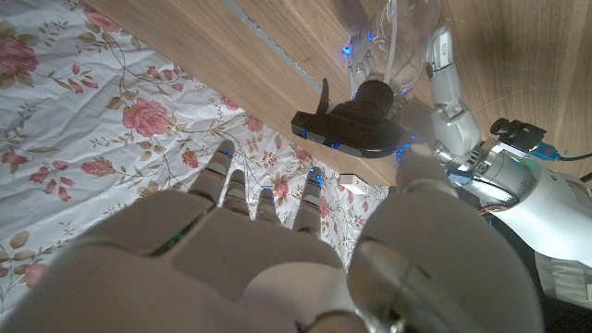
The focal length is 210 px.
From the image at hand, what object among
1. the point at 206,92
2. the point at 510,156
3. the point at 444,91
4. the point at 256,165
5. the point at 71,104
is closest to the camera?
the point at 444,91

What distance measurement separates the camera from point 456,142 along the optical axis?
0.711ft

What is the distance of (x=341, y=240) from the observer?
85.4 cm

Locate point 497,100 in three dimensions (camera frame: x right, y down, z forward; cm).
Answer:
(34.6, -11.8, 36.2)

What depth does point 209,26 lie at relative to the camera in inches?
14.62

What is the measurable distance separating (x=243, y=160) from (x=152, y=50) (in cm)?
31.0

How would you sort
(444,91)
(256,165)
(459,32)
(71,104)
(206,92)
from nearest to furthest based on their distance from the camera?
(444,91), (459,32), (71,104), (206,92), (256,165)

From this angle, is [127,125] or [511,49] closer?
[511,49]

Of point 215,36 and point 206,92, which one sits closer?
point 215,36

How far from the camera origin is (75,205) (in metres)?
0.380

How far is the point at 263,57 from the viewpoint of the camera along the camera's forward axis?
0.408m

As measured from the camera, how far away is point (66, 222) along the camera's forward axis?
372 millimetres

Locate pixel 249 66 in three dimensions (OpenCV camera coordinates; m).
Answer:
(-0.106, -0.211, 0.439)

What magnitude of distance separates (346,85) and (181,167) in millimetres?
417

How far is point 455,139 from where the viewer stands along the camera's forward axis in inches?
8.41

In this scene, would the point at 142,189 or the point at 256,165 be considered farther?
the point at 256,165

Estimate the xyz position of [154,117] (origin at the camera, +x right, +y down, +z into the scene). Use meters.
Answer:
(-0.327, -0.117, 0.469)

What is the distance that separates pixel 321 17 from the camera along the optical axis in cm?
30.5

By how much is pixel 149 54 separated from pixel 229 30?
236mm

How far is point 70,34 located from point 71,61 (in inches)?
1.82

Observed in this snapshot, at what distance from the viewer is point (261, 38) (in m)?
0.367

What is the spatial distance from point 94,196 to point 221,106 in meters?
0.327

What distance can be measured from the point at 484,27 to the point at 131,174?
643 mm
